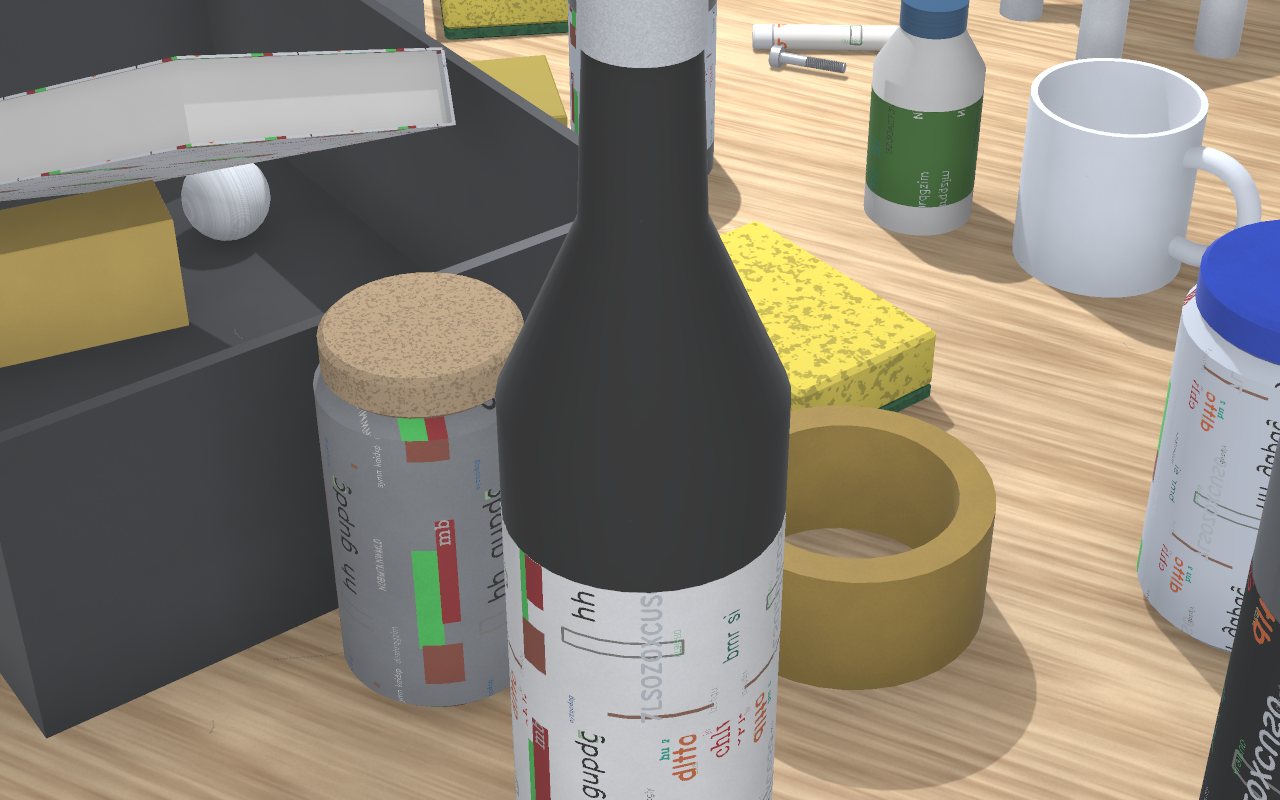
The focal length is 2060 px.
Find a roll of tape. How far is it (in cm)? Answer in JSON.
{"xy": [888, 596], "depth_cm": 68.2}
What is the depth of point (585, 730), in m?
0.550
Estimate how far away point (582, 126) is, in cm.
47.9
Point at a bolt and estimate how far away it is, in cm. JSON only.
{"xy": [802, 60], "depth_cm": 108.8}
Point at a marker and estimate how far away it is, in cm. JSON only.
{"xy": [822, 36], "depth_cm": 110.5}
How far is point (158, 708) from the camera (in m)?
0.699
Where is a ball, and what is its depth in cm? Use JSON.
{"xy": [226, 201], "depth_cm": 92.0}
